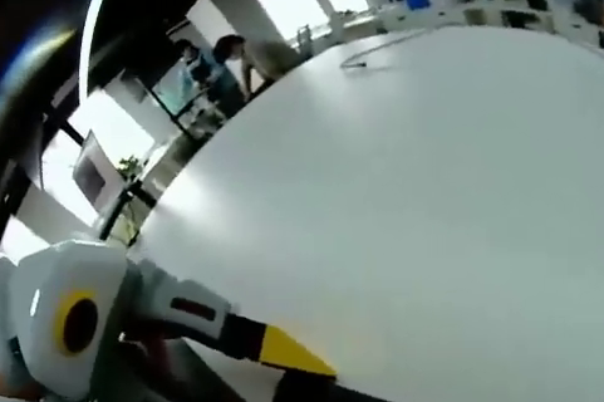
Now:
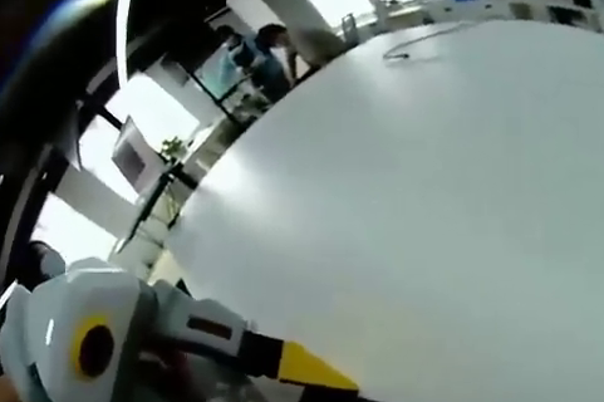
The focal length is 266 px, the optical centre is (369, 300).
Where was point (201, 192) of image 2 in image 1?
[161, 207]
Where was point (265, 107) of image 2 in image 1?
[220, 122]
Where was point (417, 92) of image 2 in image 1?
[374, 99]
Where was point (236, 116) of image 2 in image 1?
[192, 132]
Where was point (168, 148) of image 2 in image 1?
[126, 167]
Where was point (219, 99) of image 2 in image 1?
[175, 115]
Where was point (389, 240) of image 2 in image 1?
[355, 236]
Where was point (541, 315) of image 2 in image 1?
[510, 291]
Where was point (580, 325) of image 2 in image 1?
[548, 296]
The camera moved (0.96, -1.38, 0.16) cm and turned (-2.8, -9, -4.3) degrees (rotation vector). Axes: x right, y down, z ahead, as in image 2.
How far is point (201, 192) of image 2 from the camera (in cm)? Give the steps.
Match in image 1: (161, 207)
Lens distortion: too large to triangulate
Estimated depth ≈ 55.8 cm
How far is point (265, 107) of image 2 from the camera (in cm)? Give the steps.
Match in image 1: (220, 122)
Lens distortion: too large to triangulate
Estimated depth ≈ 175.6 cm
